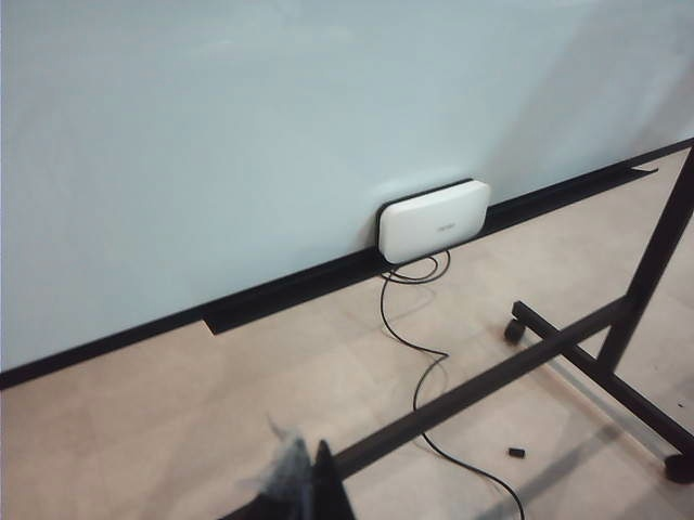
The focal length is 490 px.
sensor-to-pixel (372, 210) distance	18.4 in
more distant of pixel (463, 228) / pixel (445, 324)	pixel (445, 324)
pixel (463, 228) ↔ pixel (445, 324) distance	35.1 in
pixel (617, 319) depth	39.0 in
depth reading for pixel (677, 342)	51.9 in
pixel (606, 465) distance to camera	40.9 in
